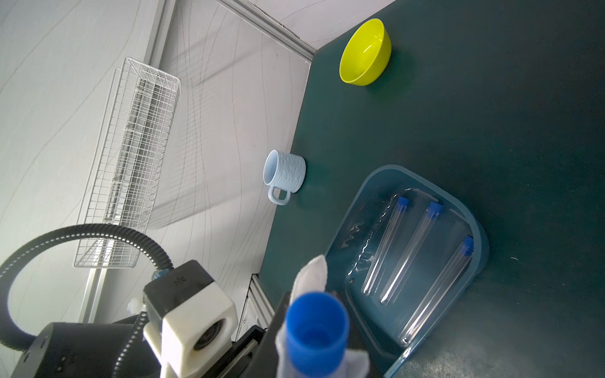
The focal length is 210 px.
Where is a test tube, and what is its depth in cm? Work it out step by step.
Position in the image: (402, 201)
Edges: (363, 294), (404, 198)
Span in pixels = sqrt((404 - 363)**2 + (294 - 198)**2) = 104 px
Actual span ~ 15.9 cm
Distance = focal length * actual span / span in pixels = 210 * 15.9 / 104 = 32.1 cm
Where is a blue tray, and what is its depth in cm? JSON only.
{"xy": [379, 320], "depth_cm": 31.7}
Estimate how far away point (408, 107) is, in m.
0.358
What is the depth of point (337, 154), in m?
0.482
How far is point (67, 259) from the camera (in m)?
0.478
